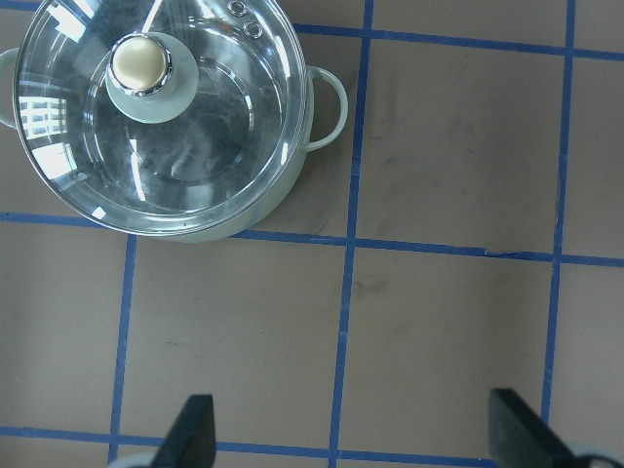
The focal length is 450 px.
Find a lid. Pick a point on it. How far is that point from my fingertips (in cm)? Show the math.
Where the fingertips would meet: pixel (348, 400), depth ≈ 16.0 cm
Lid: pixel (161, 107), depth ≈ 33.7 cm
Forward = object depth − fingertip depth = 33.7 − 16.0 = 17.7 cm
Right of the fingertips ≈ -12.8 cm
Down from the fingertips ≈ -15.2 cm
Straight-line distance = √(forward² + right² + down²) = √(17.7² + (-12.8)² + (-15.2)²) = 26.6 cm
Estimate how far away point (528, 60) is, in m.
0.513
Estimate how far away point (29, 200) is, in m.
0.497
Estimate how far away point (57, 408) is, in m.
0.495
